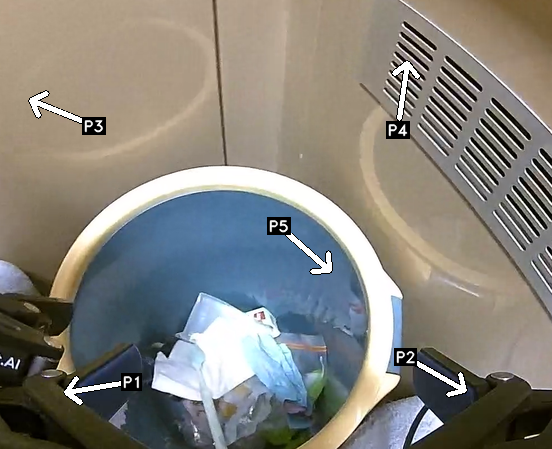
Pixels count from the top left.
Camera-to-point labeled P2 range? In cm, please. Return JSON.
{"value_cm": 9}
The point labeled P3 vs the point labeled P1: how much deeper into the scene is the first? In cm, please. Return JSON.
{"value_cm": 21}
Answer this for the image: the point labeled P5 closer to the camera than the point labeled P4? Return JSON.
{"value": false}
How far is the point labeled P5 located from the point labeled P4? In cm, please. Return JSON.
{"value_cm": 22}
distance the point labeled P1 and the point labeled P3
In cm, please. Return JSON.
{"value_cm": 29}
